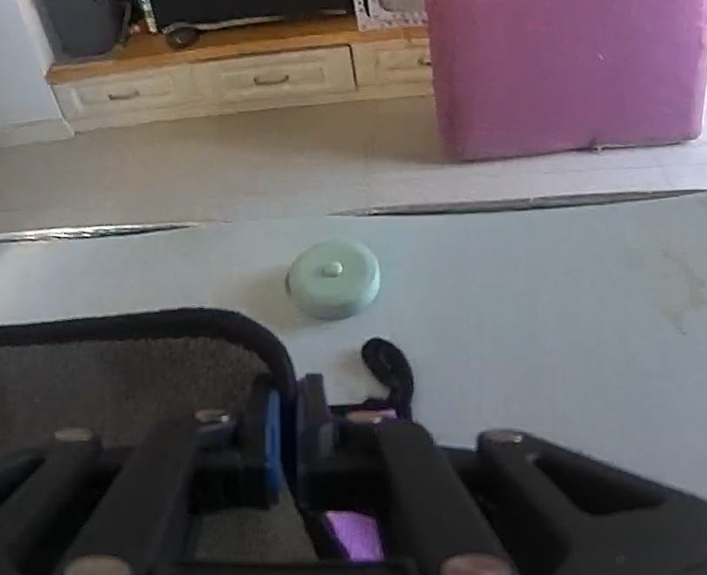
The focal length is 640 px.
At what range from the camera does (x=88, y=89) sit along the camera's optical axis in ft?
6.171

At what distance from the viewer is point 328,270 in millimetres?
362

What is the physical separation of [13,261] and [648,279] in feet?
1.376

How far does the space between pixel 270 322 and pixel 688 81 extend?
5.231 ft

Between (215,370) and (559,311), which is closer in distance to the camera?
(215,370)

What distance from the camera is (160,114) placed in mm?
1937

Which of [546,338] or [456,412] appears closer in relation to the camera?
[456,412]

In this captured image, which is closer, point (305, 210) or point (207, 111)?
point (305, 210)

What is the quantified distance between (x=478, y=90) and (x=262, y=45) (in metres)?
0.668

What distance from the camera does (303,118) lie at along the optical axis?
1.890 m

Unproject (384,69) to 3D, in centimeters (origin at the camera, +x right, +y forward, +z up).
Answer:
(9.7, 180.5, 63.3)

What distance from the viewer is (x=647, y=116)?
1567 mm

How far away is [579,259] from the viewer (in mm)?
360

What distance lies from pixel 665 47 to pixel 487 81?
0.498 meters

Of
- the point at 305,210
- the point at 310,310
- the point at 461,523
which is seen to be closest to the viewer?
the point at 461,523

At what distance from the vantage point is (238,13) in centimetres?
177.0

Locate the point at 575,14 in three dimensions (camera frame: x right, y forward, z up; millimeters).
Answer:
(550, 1388, 643)

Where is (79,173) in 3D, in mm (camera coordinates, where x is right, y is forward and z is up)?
(-843, 1838, 345)

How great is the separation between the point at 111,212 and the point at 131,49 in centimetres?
58.3

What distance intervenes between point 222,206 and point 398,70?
2.167 ft

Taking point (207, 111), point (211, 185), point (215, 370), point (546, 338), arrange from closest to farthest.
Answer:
1. point (215, 370)
2. point (546, 338)
3. point (211, 185)
4. point (207, 111)

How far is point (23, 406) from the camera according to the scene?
169 mm

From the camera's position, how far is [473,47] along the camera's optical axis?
1449 mm
